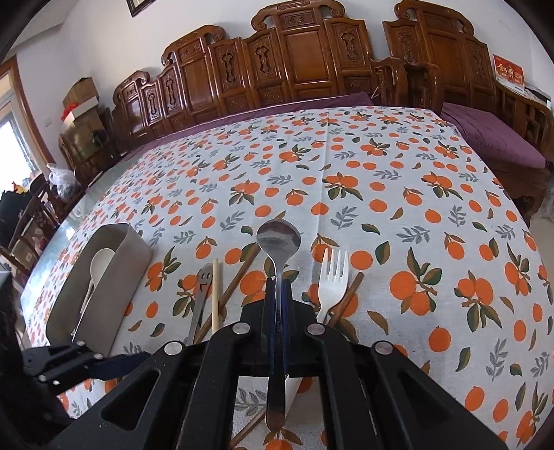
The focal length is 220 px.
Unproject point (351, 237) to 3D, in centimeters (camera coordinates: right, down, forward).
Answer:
(7.4, 1.2, 20.9)

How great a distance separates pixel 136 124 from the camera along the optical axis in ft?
4.672

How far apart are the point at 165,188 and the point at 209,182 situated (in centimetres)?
12.7

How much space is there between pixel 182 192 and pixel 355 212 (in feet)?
0.970

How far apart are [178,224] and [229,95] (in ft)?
3.806

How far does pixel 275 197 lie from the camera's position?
0.928 feet

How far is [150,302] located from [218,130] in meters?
0.539

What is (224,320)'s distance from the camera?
0.579 ft

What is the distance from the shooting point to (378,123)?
393 mm

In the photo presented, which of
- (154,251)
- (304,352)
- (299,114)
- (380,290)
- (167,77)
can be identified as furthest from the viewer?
(167,77)

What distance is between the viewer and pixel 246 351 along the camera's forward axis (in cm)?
6.9

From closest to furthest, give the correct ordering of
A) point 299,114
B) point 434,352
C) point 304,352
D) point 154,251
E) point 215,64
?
point 304,352 → point 434,352 → point 154,251 → point 299,114 → point 215,64

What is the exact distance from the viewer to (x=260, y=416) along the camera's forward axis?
0.111 m

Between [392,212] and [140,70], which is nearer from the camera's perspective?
[392,212]

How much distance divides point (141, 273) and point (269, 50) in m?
1.260

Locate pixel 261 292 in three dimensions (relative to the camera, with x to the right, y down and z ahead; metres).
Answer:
(-0.014, 0.061, 0.190)

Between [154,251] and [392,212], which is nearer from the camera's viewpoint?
[392,212]

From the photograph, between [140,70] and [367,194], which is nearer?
[367,194]

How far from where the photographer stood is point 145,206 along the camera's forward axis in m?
0.376

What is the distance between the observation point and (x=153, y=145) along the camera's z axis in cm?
129.9

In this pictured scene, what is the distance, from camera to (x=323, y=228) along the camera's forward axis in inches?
8.87

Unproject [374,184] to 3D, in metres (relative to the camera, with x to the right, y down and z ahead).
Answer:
(0.125, -0.053, 0.256)

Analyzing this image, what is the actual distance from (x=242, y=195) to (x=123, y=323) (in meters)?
0.239
